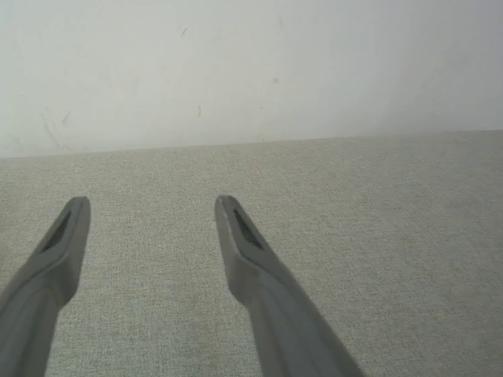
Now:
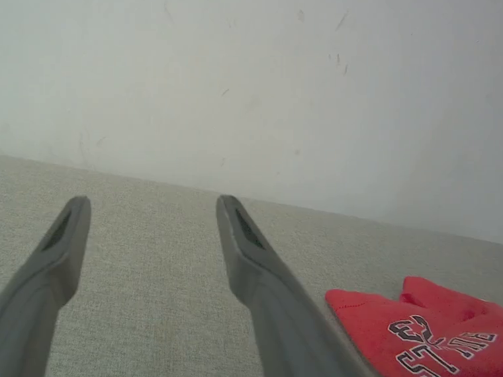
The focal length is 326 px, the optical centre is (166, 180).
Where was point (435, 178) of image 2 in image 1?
[429, 74]
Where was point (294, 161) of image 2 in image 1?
[274, 91]
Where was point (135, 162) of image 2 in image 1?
[107, 132]
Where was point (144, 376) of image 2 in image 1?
out of view
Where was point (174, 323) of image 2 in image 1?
[161, 315]
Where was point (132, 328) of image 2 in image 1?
[117, 331]
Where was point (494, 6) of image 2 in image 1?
out of view
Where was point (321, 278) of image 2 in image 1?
[315, 223]
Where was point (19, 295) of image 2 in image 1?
on the gripper
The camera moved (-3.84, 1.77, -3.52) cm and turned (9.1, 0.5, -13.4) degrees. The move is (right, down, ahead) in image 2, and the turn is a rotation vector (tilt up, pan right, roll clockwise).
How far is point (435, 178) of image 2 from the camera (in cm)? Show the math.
Match in image 1: (429, 74)
Lens distortion: too large to triangulate
Estimated depth ≈ 60.1 cm
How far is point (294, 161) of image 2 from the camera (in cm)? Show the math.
Match in image 1: (274, 91)
Lens distortion: small
Corrected for the turn = (274, 91) rotated by (-9.1, -0.5, 13.4) degrees = (280, 171)
Disparity in x = 280 - 294 = -14 px
Pixels from centre = 280 - 166 = 114 px
Depth = (focal length * move right - pixels from centre * move ahead) / disparity = (326 * (-3.84) - 114 * (-3.52)) / (-14) = (-1251.84 - (-401.28)) / (-14) = -850.56 / (-14) = 60.8 cm
